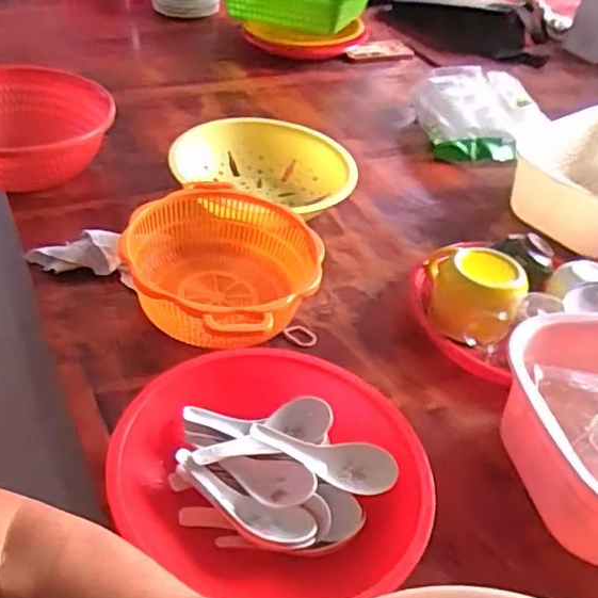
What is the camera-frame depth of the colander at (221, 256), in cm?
71.2
